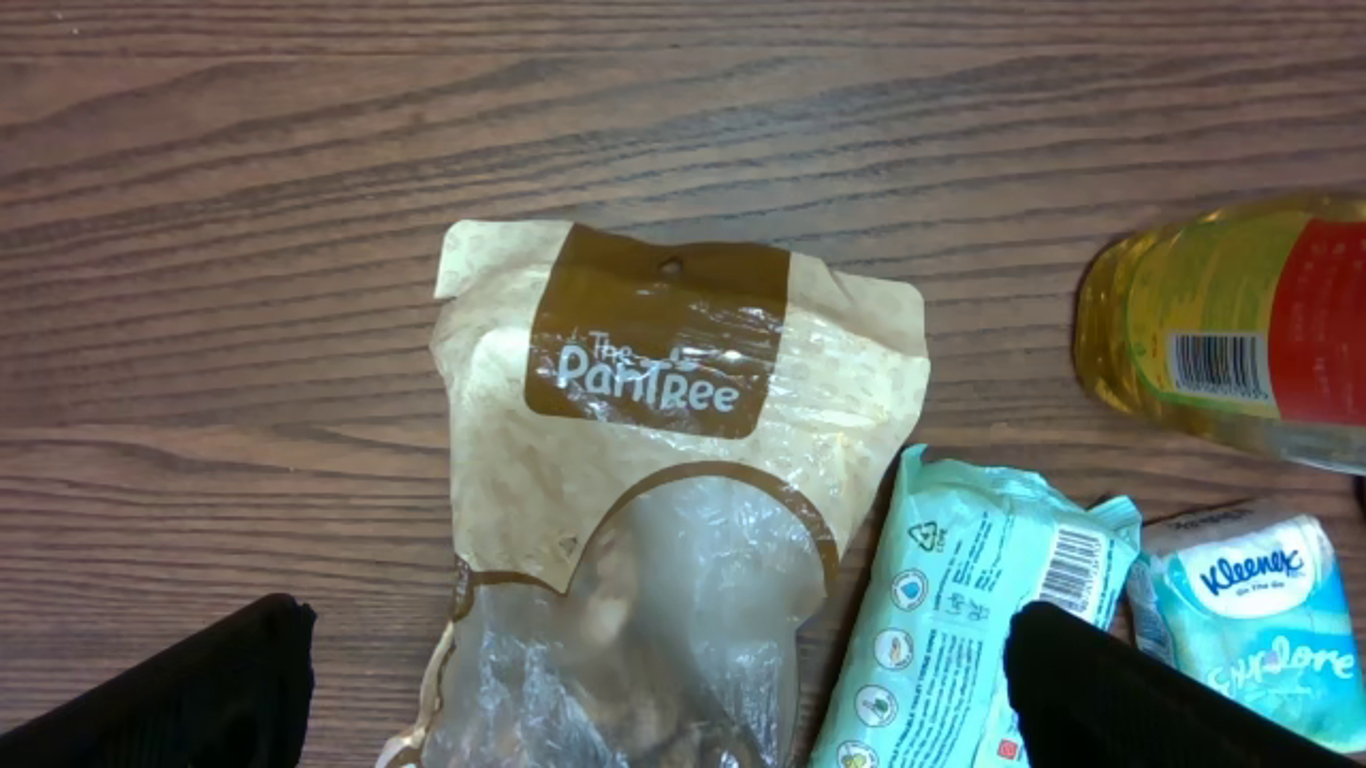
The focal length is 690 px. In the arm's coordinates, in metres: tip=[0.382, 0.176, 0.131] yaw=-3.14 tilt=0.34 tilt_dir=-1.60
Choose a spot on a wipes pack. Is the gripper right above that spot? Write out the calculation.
Wipes pack: pixel (972, 619)
Spot straight below the gripper: (674, 465)
Gap right in the picture ≈ 0.092 m
Gap up in the picture ≈ -0.048 m
Picture right, in the arm's axes = (cos(yaw), sin(yaw)) = (cos(-3.14), sin(-3.14)) = (-1.000, -0.002)
Picture up, in the arm's axes = (-sin(yaw), cos(yaw)) = (0.002, -1.000)
Move = gap right · picture right + gap up · picture up = 0.092 · (-1.000, -0.002) + (-0.048) · (0.002, -1.000) = (-0.092, 0.048) m
Goal = tip + move = (0.382, 0.176) + (-0.092, 0.048) = (0.290, 0.224) m
Distance to move = √((-0.092)² + 0.048²) = 0.104 m
Lined up (within 0.02 m)? 0.104 ≥ 0.02, so no
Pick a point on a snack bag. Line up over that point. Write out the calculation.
Snack bag: pixel (664, 427)
Spot straight below the gripper: (674, 465)
Gap right in the picture ≈ -0.003 m
Gap up in the picture ≈ 0.011 m
Picture right, in the arm's axes = (cos(yaw), sin(yaw)) = (cos(-3.14), sin(-3.14)) = (-1.000, -0.002)
Picture up, in the arm's axes = (-sin(yaw), cos(yaw)) = (0.002, -1.000)
Move = gap right · picture right + gap up · picture up = -0.003 · (-1.000, -0.002) + 0.011 · (0.002, -1.000) = (0.003, -0.011) m
Goal = tip + move = (0.382, 0.176) + (0.003, -0.011) = (0.385, 0.165) m
Distance to move = √(0.003² + (-0.011)²) = 0.011 m
Already lined up (within 0.02 m)? 0.011 < 0.02, so yes
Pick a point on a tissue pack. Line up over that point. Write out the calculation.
Tissue pack: pixel (1251, 609)
Spot straight below the gripper: (674, 465)
Gap right in the picture ≈ 0.172 m
Gap up in the picture ≈ -0.041 m
Picture right, in the arm's axes = (cos(yaw), sin(yaw)) = (cos(-3.14), sin(-3.14)) = (-1.000, -0.002)
Picture up, in the arm's axes = (-sin(yaw), cos(yaw)) = (0.002, -1.000)
Move = gap right · picture right + gap up · picture up = 0.172 · (-1.000, -0.002) + (-0.041) · (0.002, -1.000) = (-0.172, 0.041) m
Goal = tip + move = (0.382, 0.176) + (-0.172, 0.041) = (0.210, 0.217) m
Distance to move = √((-0.172)² + 0.041²) = 0.177 m
Already lined up (within 0.02 m)? 0.177 ≥ 0.02, so no
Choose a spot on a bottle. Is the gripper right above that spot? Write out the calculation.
Bottle: pixel (1226, 331)
Spot straight below the gripper: (674, 465)
Gap right in the picture ≈ 0.130 m
Gap up in the picture ≈ 0.042 m
Picture right, in the arm's axes = (cos(yaw), sin(yaw)) = (cos(-3.14), sin(-3.14)) = (-1.000, -0.002)
Picture up, in the arm's axes = (-sin(yaw), cos(yaw)) = (0.002, -1.000)
Move = gap right · picture right + gap up · picture up = 0.130 · (-1.000, -0.002) + 0.042 · (0.002, -1.000) = (-0.130, -0.042) m
Goal = tip + move = (0.382, 0.176) + (-0.130, -0.042) = (0.252, 0.134) m
Distance to move = √((-0.130)² + (-0.042)²) = 0.137 m
Lined up (within 0.02 m)? 0.137 ≥ 0.02, so no
